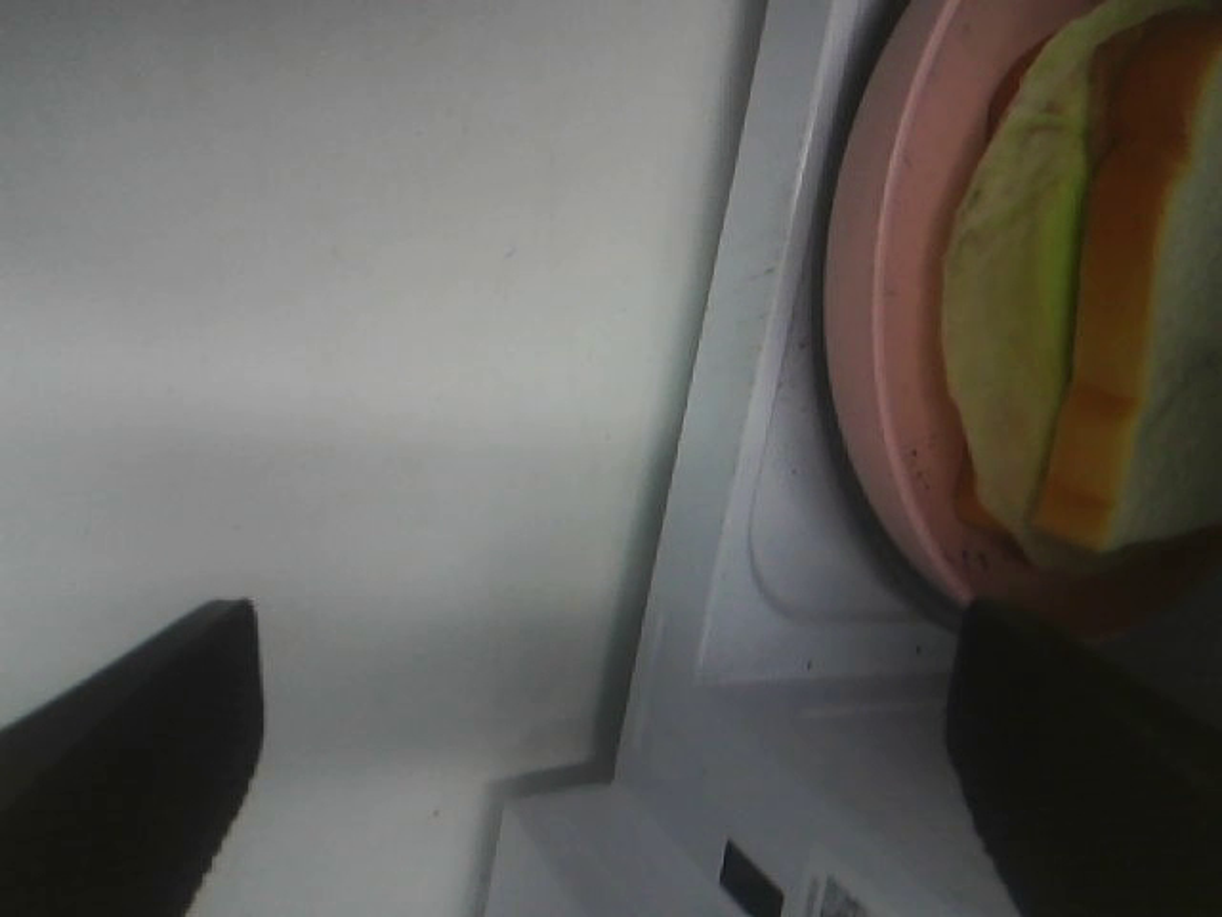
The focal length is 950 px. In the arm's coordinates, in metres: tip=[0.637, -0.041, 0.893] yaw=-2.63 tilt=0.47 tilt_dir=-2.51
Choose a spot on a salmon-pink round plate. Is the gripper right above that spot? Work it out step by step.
Salmon-pink round plate: pixel (898, 467)
Where the gripper would land: (344, 388)
Error right in the image ≈ 0.118 m
Error up in the image ≈ -0.015 m
Image right, in the arm's axes = (cos(yaw), sin(yaw)) = (cos(-2.63), sin(-2.63)) = (-0.872, -0.490)
Image up, in the arm's axes = (-sin(yaw), cos(yaw)) = (0.490, -0.872)
Move = error right × image right + error up × image up = 0.118 × (-0.872, -0.490) + (-0.015) × (0.490, -0.872) = (-0.110, -0.045) m
Goal = tip + move = (0.637, -0.041) + (-0.110, -0.045) = (0.527, -0.086) m
Length of the move = √((-0.110)² + (-0.045)²) = 0.119 m
Lined up (within 0.02 m)? 0.119 ≥ 0.02, so no
